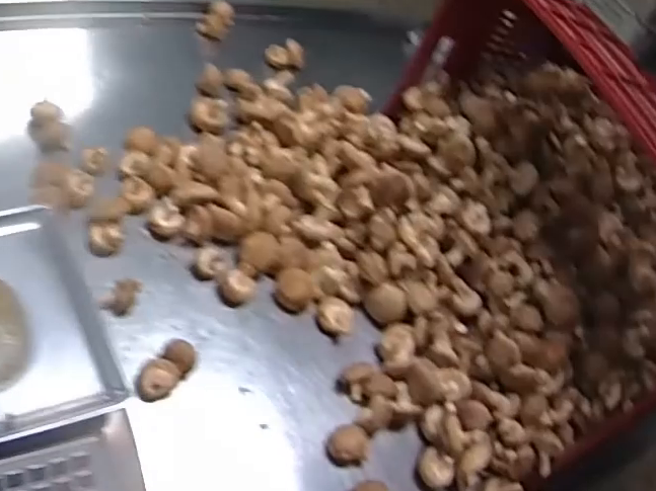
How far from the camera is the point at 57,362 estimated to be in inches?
20.34

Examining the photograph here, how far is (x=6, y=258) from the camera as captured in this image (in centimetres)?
55.9

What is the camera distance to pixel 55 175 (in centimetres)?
76.1

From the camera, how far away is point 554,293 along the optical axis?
2.634ft

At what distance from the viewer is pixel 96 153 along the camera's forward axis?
0.824 m

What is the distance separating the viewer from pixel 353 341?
0.816 metres

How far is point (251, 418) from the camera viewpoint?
0.697 metres
